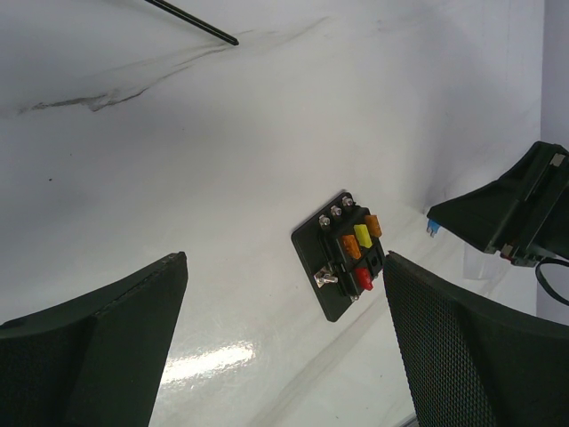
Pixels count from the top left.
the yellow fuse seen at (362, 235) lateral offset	right 65 millimeters
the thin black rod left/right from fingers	left 51 millimeters
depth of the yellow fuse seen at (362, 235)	265 millimeters
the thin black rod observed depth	197 millimeters
